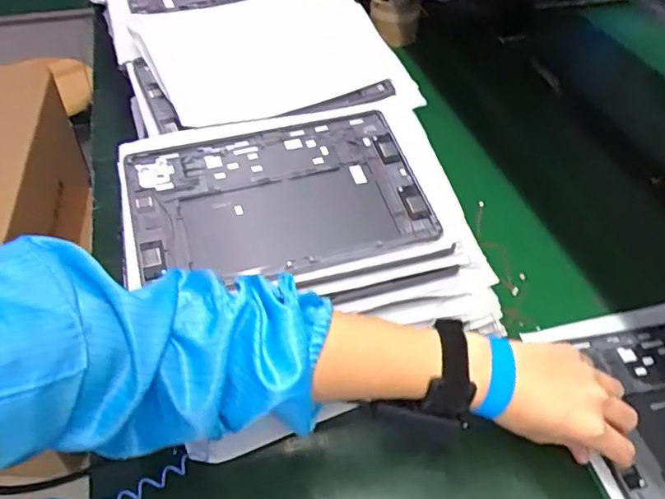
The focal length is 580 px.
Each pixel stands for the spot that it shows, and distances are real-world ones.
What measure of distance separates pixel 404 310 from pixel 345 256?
68 millimetres

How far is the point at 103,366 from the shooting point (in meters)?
0.333

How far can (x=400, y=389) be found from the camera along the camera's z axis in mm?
407

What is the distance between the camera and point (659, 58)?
113.8 cm

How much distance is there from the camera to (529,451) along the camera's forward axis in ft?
1.583

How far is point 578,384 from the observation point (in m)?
0.426

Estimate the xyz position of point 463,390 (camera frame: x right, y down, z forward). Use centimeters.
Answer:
(9.3, 10.0, 41.2)

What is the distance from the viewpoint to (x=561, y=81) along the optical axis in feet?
4.058

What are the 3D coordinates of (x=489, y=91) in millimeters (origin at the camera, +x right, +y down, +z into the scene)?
(334, -336, 1240)

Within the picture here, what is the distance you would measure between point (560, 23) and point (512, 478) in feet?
3.057

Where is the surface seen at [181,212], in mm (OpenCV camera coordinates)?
(-131, -32, 505)

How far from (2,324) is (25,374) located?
3.0cm

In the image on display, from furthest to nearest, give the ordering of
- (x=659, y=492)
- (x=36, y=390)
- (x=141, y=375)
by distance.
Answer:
(x=659, y=492)
(x=141, y=375)
(x=36, y=390)

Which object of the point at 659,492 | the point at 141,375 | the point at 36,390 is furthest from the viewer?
the point at 659,492

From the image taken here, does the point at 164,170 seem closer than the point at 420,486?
No

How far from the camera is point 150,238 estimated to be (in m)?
0.486

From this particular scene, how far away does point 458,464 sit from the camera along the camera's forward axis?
19.25 inches

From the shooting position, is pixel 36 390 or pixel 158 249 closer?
pixel 36 390

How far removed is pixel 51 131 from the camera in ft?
3.852

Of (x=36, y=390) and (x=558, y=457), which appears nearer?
(x=36, y=390)

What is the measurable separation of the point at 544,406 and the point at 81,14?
52.55 inches

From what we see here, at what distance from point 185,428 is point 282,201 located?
23.1 centimetres

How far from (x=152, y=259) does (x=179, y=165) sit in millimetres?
104
